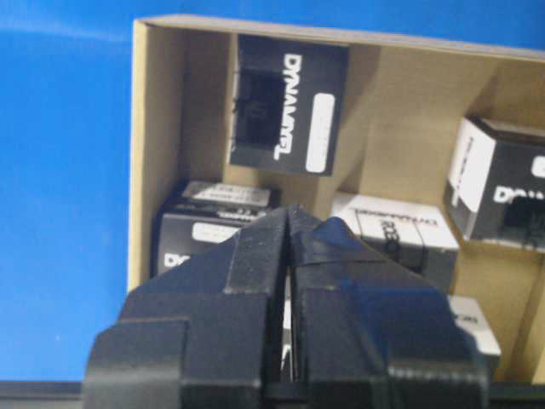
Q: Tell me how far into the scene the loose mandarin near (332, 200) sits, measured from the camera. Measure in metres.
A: I can't tell, because I don't see any loose mandarin.
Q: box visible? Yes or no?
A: Yes
